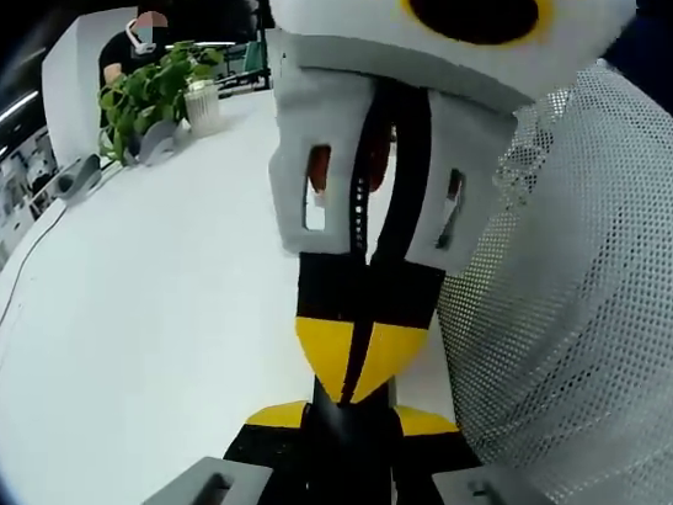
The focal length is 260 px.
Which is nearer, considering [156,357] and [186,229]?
[156,357]

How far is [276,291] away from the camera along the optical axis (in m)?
0.180

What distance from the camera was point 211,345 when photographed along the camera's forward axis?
0.483 feet

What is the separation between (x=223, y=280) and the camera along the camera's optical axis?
189 mm

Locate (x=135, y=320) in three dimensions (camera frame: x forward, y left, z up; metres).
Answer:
(0.159, 0.164, -0.050)

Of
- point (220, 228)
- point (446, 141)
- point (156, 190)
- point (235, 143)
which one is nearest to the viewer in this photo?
point (446, 141)

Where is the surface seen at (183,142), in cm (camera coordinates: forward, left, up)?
(52.6, 38.1, 28.0)

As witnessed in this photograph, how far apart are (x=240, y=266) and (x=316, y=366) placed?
130mm

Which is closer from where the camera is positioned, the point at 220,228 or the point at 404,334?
the point at 404,334

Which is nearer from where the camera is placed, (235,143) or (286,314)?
(286,314)

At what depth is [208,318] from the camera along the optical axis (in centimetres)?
16.3

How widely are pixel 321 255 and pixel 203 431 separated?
0.398ft

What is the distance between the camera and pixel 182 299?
0.175 meters

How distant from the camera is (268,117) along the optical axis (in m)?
0.600

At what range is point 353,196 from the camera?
81 millimetres

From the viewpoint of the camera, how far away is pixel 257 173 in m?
0.329

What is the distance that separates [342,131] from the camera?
0.073m

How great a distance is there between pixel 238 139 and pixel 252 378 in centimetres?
47.0

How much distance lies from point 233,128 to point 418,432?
0.660 m

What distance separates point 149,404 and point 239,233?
0.544 feet

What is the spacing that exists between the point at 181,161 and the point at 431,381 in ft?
1.676

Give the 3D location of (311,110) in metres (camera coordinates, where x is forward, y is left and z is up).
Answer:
(0.071, 0.008, 0.044)

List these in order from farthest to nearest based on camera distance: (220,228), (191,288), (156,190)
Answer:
(156,190), (220,228), (191,288)
